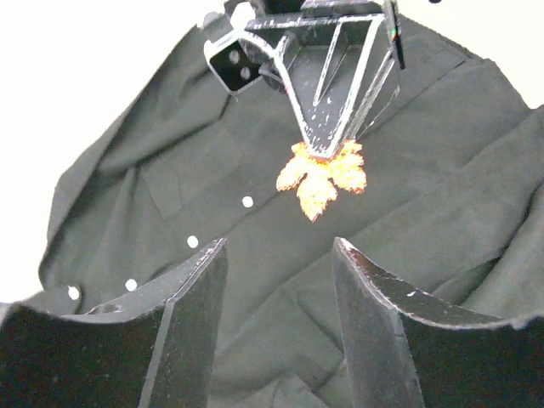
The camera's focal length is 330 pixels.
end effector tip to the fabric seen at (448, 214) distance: 25 cm
